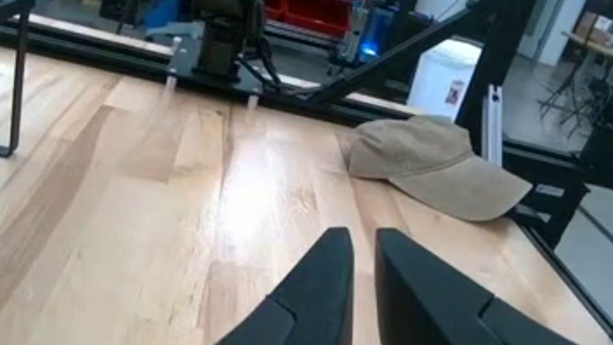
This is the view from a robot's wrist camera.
deeper of the point at (497,288) and the point at (247,91): the point at (247,91)
farther from camera (the point at (424,0) vs the point at (289,214)): the point at (424,0)
the point at (257,37) depth from viewpoint: 73.7 cm
3D dist the point at (497,288) to the point at (289,214): 19.5 cm
